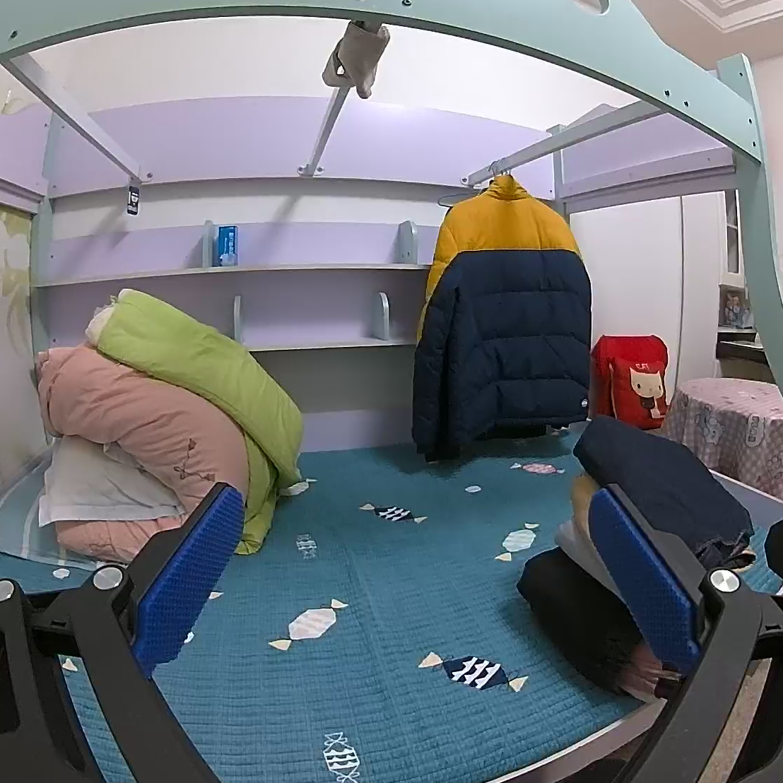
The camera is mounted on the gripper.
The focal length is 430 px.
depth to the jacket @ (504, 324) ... 123.3 centimetres
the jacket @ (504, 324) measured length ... 77.2 centimetres
